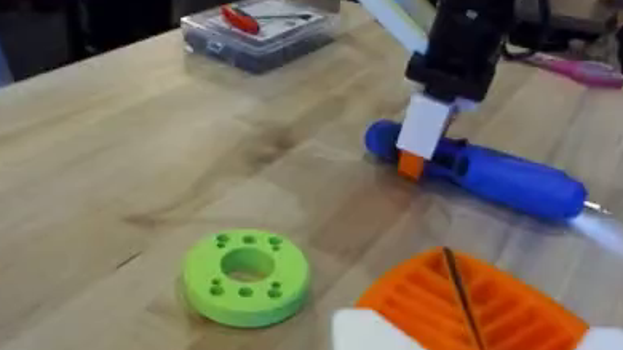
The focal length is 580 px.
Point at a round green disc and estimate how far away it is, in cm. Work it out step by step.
Location: (246, 264)
Endpoints: (184, 278), (309, 278)
Size in pixels = 309 - 184 = 125 px
Actual size ~ 8.5 cm
Distance = focal length * actual size / size in pixels = 580 * 8.5 / 125 = 39.4 cm
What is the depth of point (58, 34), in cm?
297.0
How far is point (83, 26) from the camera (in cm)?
270.6
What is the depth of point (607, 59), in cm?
136.2
